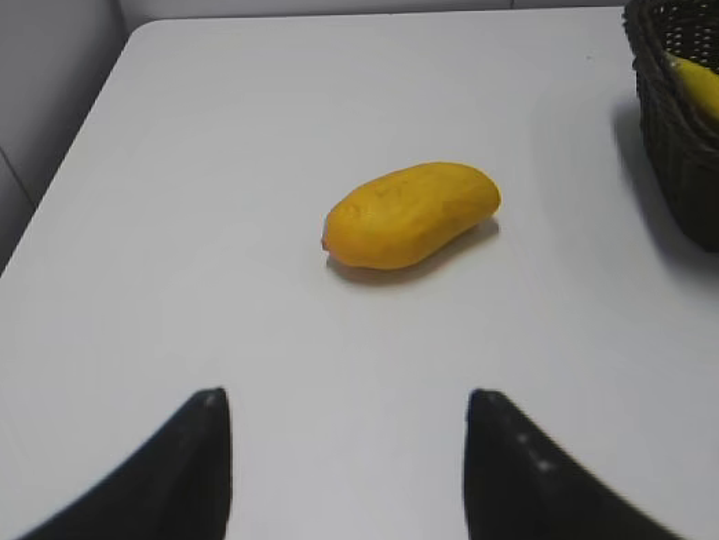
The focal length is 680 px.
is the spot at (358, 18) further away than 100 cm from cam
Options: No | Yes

No

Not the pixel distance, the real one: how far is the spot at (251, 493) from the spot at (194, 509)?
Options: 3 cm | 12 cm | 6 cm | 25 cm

25 cm

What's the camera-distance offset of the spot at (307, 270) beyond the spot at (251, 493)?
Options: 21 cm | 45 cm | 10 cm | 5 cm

10 cm

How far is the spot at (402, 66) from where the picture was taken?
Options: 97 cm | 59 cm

59 cm

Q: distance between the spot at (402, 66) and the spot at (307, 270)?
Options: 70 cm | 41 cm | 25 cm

25 cm

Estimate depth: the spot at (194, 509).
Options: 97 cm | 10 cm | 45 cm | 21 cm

10 cm

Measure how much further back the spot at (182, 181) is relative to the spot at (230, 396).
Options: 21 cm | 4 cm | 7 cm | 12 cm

12 cm

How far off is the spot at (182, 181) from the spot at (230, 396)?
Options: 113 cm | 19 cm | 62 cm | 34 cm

19 cm

